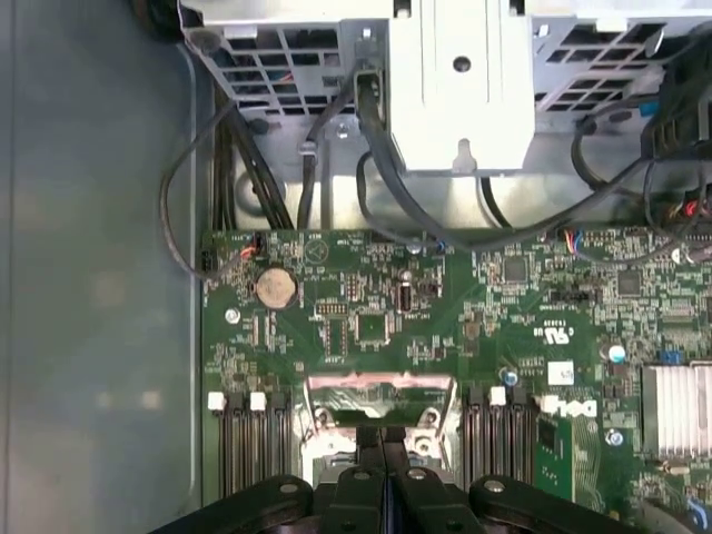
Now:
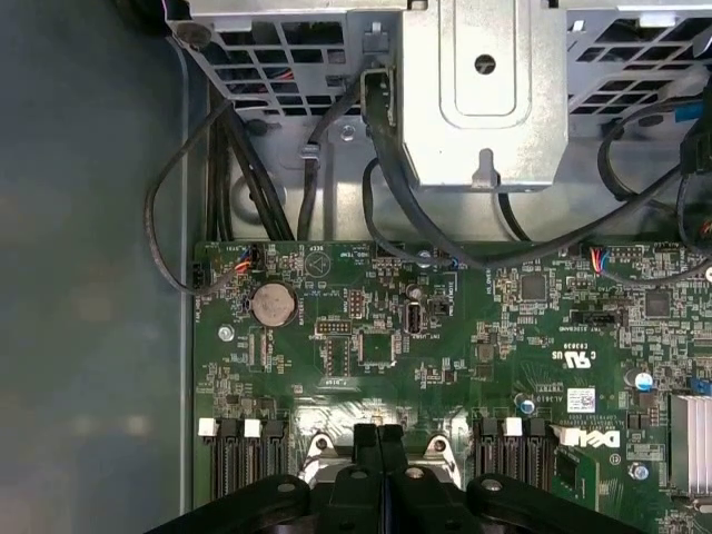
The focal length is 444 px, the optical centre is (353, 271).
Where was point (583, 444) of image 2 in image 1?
[563, 414]
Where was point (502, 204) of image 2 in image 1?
[485, 194]
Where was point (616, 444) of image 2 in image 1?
[594, 413]
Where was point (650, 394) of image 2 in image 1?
[623, 366]
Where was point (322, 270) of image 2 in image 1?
[320, 257]
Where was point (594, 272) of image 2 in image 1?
[570, 254]
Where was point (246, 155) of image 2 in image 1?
[249, 151]
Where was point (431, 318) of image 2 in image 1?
[421, 299]
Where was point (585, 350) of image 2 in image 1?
[564, 327]
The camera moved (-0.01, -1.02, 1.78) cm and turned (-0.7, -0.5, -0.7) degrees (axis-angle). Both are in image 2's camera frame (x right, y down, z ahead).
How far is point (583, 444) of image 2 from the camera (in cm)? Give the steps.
In image 1: (563, 414)
Lens distortion: small
With the camera's turn undone = (563, 414) rotated by (0.7, 0.5, 0.7) degrees = (565, 411)
Parallax in y = 411 - 444 = -33 px
Pixels from centre = 411 - 271 = 140 px
Depth = (focal length * move down - pixels from centre * move ahead) / parallax = (444 * (-1.02) - 140 * 1.78) / (-33) = (-452.88 - 249.2) / (-33) = -702.08 / (-33) = 21.3 cm
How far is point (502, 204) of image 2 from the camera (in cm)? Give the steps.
In image 1: (485, 194)
Lens distortion: small
With the camera's turn undone = (485, 194) rotated by (0.7, 0.5, 0.7) degrees = (490, 190)
Parallax in y = 190 - 204 = -14 px
Pixels from centre = 190 - 271 = -81 px
Depth = (focal length * move down - pixels from centre * move ahead) / parallax = (444 * (-1.02) - (-81) * 1.78) / (-14) = (-452.88 - (-144.18)) / (-14) = -308.7 / (-14) = 22.1 cm
